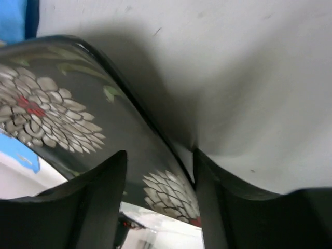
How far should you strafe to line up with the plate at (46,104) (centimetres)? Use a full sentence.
Seen from the wrist camera, the plate at (46,104) is offset from the fingertips by 8 cm left.
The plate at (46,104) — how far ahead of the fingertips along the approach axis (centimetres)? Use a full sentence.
The remaining forward travel before the fingers are even with the plate at (46,104) is 3 cm.
